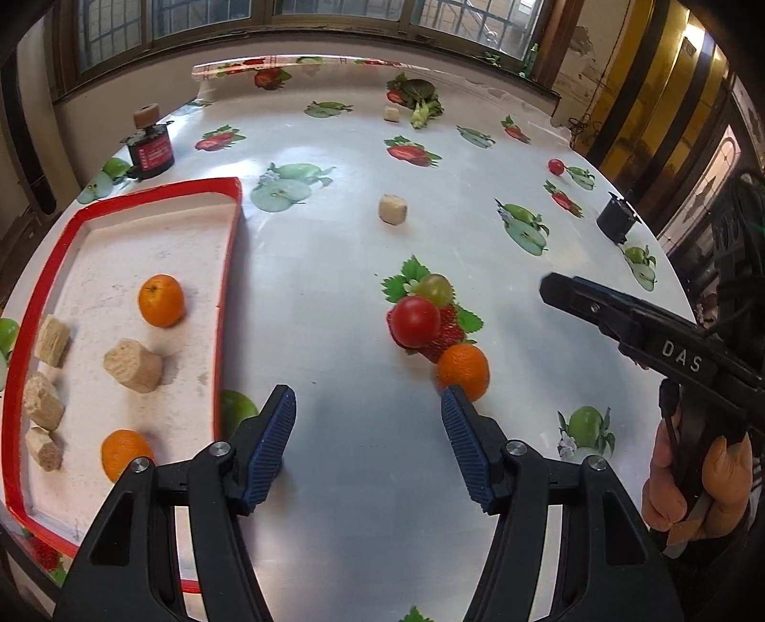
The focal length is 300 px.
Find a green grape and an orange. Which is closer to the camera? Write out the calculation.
Green grape: pixel (435, 289), depth ≈ 19.8 cm
Orange: pixel (463, 372), depth ≈ 15.5 cm
Compare the depths: 15.5 < 19.8
Closer to the camera: orange
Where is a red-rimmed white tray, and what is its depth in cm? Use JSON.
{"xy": [191, 255], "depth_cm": 20.6}
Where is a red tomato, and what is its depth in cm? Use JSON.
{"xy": [415, 320], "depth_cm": 17.8}
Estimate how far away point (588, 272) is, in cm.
28.4
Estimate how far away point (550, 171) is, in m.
0.436
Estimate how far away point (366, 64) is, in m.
0.418
